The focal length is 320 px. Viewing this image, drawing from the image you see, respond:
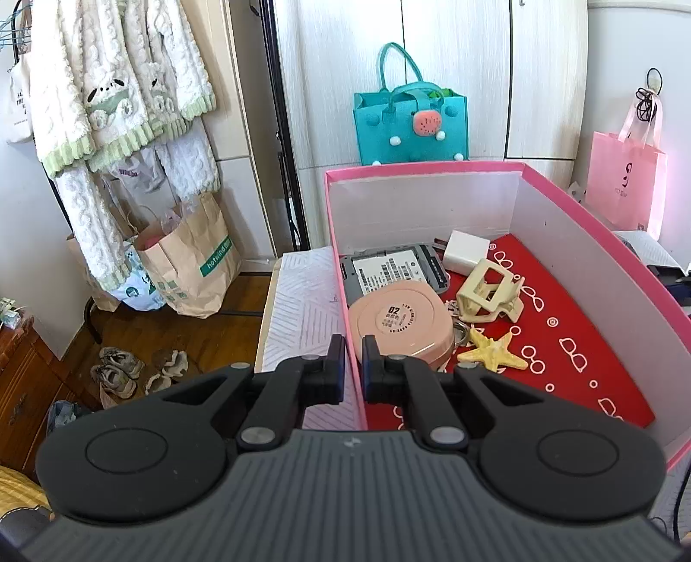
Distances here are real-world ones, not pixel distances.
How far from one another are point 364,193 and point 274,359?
0.17 meters

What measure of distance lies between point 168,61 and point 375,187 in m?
0.87

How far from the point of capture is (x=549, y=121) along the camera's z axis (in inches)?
36.38

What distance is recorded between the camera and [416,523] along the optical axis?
38mm

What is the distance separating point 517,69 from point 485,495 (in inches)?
45.71

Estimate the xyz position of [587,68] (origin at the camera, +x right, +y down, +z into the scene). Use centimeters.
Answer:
(89.2, -74.2, 78.1)

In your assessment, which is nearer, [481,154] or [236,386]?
[236,386]

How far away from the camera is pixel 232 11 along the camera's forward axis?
76.6 centimetres

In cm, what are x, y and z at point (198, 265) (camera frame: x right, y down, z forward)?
(-48.1, -0.6, 94.6)

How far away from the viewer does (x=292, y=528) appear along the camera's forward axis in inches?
1.47

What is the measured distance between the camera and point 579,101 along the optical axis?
862mm

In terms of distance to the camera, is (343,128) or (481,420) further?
(343,128)

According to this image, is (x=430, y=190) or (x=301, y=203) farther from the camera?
(x=301, y=203)

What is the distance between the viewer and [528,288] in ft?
0.88

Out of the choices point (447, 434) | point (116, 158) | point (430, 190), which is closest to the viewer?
point (447, 434)

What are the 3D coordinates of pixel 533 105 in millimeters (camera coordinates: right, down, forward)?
(640, -563, 890)

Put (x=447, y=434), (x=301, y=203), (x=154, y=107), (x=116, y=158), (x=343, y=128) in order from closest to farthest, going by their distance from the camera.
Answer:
1. (x=447, y=434)
2. (x=116, y=158)
3. (x=154, y=107)
4. (x=343, y=128)
5. (x=301, y=203)

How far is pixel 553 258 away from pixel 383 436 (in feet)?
0.92

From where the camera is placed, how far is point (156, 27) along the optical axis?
1.947 feet

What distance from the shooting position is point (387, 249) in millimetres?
321

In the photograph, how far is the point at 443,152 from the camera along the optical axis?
81.9cm

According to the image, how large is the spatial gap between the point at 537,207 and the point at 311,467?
313 mm

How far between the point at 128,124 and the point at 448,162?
740mm
